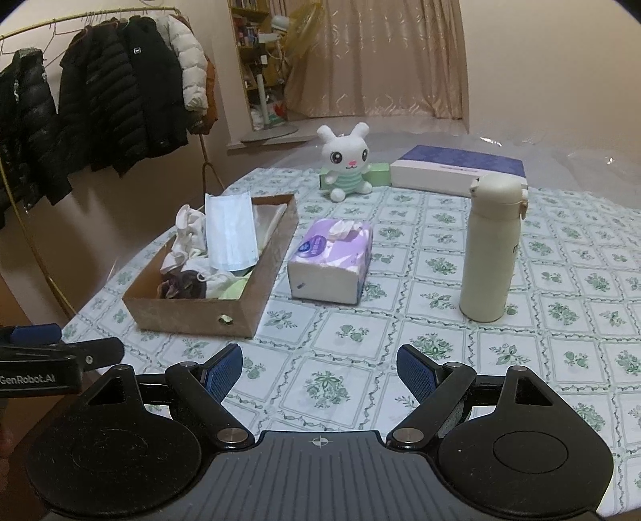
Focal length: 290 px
depth to the spot at (65,273) (inches): 42.7
sensor-to-spot at (350,95) distance (inches): 77.5
camera-to-spot at (206,301) distance (inches): 13.8
